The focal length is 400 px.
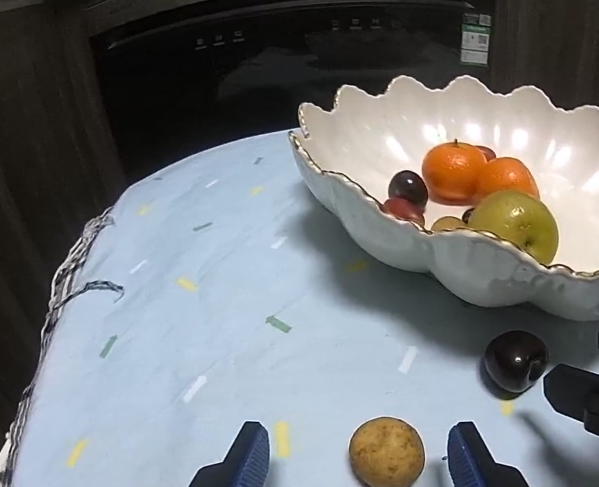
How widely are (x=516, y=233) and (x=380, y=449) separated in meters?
0.12

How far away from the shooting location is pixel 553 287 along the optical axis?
12.4cm

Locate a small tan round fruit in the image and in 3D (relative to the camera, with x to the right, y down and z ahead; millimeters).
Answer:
(386,456), at (27, 68, 111)

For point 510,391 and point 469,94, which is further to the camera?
point 469,94

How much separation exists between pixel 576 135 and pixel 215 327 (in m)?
0.33

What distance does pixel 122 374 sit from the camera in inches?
6.86

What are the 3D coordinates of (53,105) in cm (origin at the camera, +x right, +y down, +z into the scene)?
(-36.3, -22.2, 47.9)

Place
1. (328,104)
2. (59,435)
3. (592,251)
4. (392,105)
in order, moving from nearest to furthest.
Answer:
1. (59,435)
2. (592,251)
3. (392,105)
4. (328,104)

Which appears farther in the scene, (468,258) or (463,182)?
(463,182)

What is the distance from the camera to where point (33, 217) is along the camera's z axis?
0.43m

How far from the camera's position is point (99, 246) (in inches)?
10.73

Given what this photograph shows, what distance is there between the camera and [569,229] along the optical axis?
223 mm

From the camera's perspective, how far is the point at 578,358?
0.15 meters

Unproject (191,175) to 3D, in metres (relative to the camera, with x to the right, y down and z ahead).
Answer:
(-0.101, -0.066, 0.358)

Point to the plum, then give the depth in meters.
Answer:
(516, 371), 0.134 meters

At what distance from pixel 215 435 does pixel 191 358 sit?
4.5cm

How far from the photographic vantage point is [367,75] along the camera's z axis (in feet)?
1.76

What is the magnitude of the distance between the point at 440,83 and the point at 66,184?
0.57 meters

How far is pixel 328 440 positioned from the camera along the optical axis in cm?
13.6
